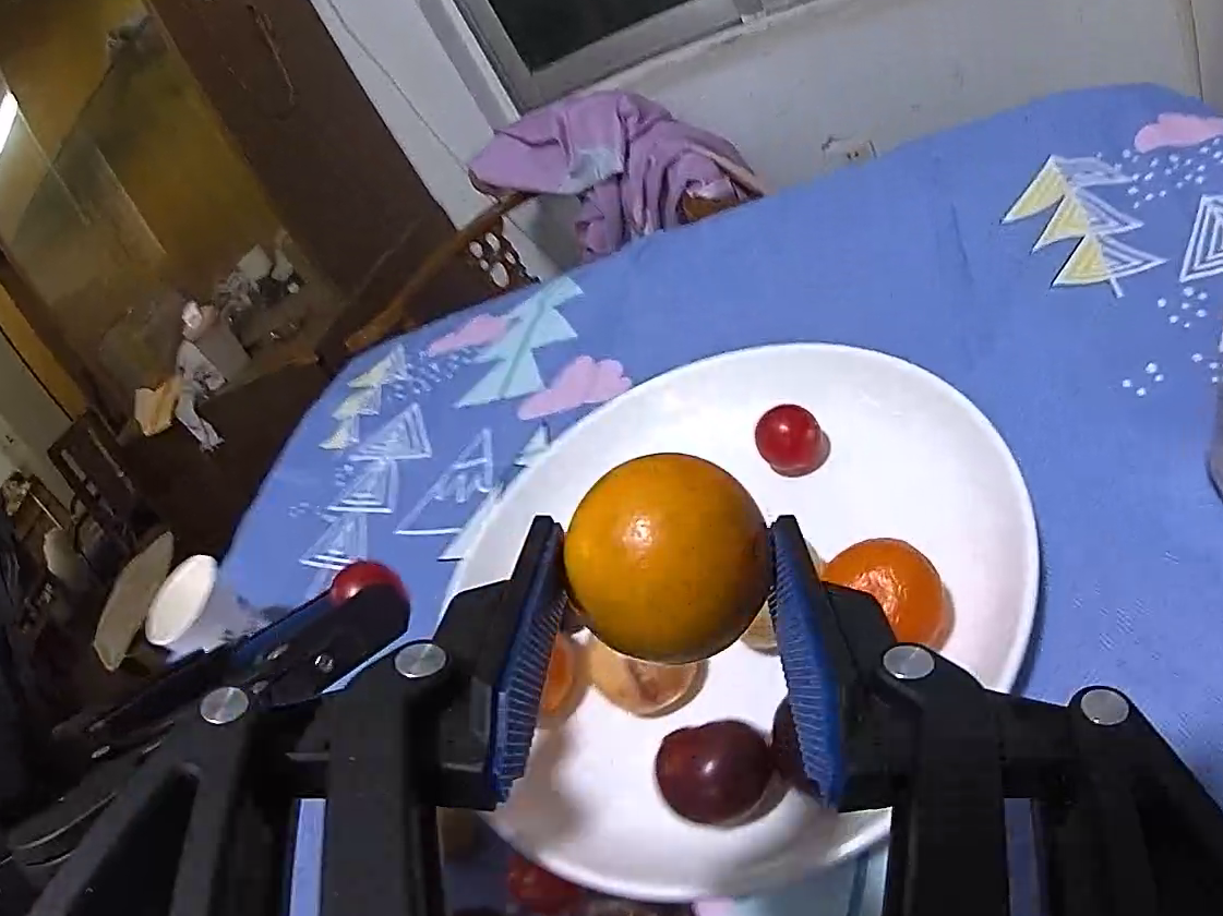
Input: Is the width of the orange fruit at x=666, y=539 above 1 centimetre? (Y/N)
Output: Y
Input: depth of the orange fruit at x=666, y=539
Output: About 10.3 centimetres.
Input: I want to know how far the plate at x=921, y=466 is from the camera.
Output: It's 27.1 centimetres away.
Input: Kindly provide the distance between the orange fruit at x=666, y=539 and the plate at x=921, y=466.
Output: Looks like 20.0 centimetres.
